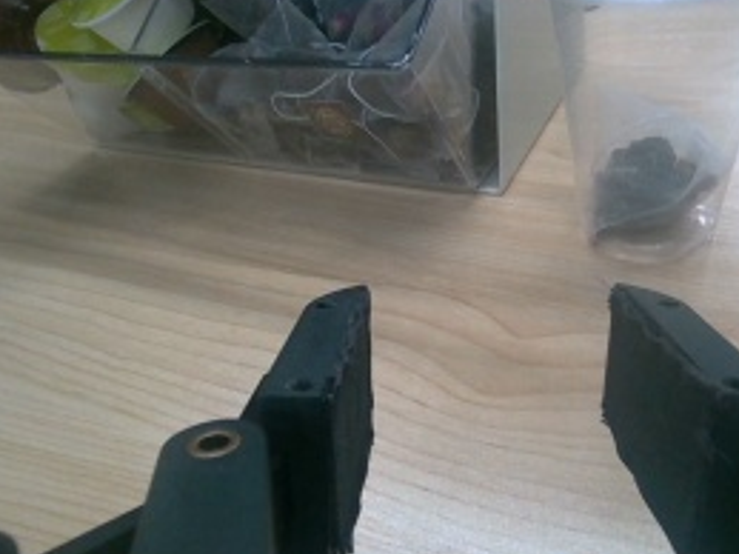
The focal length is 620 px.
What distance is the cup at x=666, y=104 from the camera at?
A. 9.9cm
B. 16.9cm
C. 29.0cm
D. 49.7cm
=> B
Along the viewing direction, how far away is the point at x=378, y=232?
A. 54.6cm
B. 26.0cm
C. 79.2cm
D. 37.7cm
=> B
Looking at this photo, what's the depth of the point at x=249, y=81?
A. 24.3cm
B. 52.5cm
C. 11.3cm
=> A
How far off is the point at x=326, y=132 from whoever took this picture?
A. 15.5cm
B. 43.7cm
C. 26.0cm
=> C
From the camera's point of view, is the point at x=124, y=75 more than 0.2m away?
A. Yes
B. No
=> A
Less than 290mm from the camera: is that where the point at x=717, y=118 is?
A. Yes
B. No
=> A
